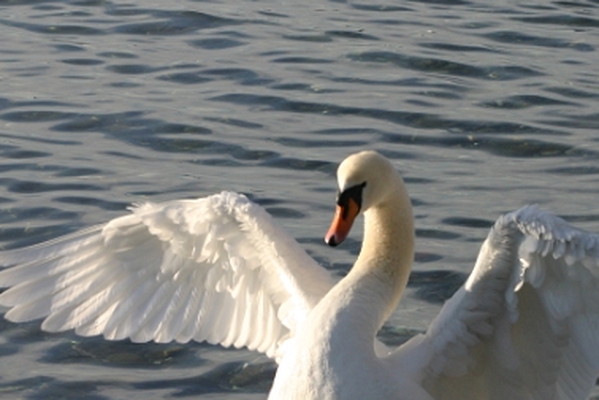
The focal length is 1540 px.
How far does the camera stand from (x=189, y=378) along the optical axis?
7.46 meters

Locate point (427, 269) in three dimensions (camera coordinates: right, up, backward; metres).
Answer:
(0.69, -0.37, -8.37)

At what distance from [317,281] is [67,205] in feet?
11.9

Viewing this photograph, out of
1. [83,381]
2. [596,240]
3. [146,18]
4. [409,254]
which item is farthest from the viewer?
[146,18]

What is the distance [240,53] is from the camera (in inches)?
514

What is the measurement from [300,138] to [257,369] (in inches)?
133

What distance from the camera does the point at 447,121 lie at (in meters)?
11.1

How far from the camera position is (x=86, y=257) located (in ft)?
21.0

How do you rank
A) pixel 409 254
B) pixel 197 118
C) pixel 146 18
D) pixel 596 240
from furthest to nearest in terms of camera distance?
pixel 146 18, pixel 197 118, pixel 409 254, pixel 596 240

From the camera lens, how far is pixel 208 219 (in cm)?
616

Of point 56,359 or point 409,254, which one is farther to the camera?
point 56,359

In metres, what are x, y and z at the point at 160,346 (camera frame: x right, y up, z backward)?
(-0.70, -0.74, -7.84)

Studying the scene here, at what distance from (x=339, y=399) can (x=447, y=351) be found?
519mm

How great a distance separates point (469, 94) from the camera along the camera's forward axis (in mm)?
11794

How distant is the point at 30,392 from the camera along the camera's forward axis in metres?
7.20

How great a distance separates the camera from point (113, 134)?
35.7 ft

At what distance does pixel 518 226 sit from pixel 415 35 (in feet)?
28.3

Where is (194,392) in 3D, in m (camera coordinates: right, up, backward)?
(-0.50, -0.91, -7.29)

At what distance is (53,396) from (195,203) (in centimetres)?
150

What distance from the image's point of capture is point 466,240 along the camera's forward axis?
876cm

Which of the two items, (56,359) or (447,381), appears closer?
(447,381)

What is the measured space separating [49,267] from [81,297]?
0.18 meters

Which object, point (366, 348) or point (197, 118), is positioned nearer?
point (366, 348)
